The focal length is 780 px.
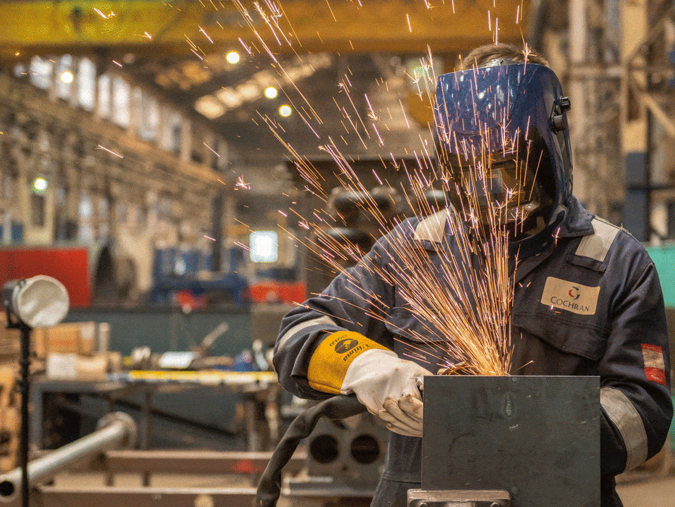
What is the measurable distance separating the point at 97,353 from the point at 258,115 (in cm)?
1592

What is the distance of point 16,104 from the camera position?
40.5 ft

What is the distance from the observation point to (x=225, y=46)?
10014 millimetres

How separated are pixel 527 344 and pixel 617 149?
9150 mm

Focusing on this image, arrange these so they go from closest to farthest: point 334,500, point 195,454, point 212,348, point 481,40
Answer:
1. point 334,500
2. point 195,454
3. point 212,348
4. point 481,40

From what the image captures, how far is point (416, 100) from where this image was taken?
955 centimetres

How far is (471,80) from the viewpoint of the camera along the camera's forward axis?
157 centimetres

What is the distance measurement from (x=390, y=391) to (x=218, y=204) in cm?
1899

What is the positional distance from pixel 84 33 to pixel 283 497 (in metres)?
7.62

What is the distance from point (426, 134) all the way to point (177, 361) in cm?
1087

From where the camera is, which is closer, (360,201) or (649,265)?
(649,265)

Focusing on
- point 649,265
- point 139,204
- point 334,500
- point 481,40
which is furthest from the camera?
point 139,204

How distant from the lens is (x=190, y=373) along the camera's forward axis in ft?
18.0

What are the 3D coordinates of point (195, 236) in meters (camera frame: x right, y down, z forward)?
(-3.71, -0.45, 20.22)

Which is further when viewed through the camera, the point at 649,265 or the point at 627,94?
the point at 627,94

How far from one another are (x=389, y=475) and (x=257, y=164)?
27.9 m

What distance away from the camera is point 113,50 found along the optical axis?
9.68 m

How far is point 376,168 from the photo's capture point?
3.25 metres

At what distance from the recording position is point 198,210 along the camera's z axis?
24338 millimetres

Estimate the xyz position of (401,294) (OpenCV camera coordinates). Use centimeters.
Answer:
(14, 9, 171)

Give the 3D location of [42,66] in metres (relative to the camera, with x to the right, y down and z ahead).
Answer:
(-4.61, -2.92, 12.08)

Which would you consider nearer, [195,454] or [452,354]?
[452,354]

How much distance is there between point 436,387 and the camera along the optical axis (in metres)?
1.07
